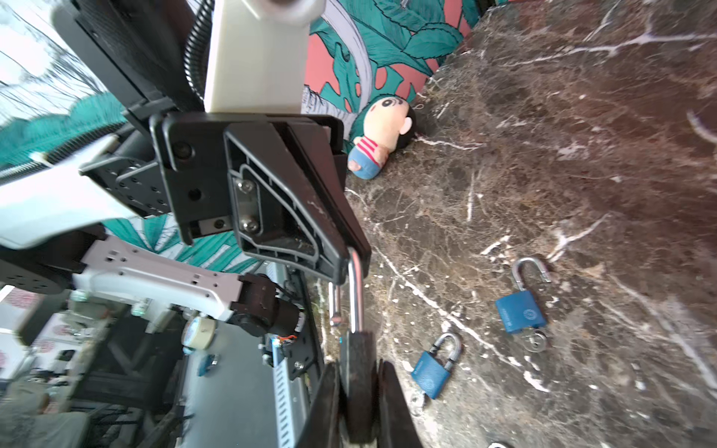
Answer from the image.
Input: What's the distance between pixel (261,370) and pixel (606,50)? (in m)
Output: roughly 0.768 m
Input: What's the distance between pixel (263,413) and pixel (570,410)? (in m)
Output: roughly 0.473 m
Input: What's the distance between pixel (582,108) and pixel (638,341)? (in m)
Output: roughly 0.274 m
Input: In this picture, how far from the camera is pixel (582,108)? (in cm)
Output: 33.2 cm from the camera.
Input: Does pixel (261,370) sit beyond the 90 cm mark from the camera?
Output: No
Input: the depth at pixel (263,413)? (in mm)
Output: 471 mm, roughly.
